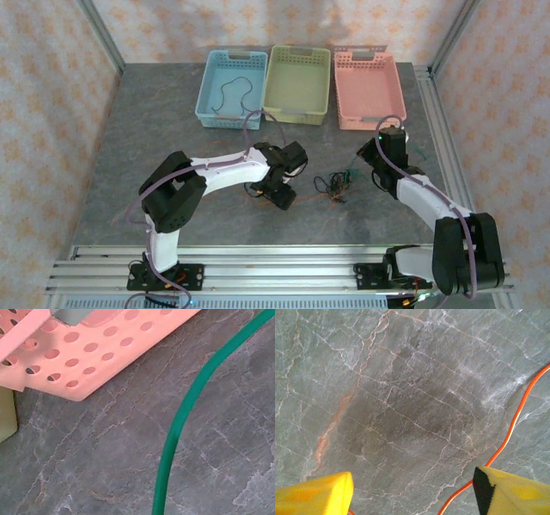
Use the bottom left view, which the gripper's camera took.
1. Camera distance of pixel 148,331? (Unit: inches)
The camera is separated from pixel 148,331 by 7.7 inches.
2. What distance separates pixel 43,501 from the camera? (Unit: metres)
From the viewpoint of this photo, pixel 43,501 is 0.240 metres away.
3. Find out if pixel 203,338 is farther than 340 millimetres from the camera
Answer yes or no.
No
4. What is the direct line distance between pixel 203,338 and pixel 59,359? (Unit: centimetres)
In the real scene, pixel 203,338 and pixel 59,359 are separated by 8.2 centimetres, point to point.
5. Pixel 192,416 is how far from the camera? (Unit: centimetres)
The range from the camera to pixel 192,416 is 19.1 centimetres.
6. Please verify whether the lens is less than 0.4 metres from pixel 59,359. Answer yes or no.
Yes
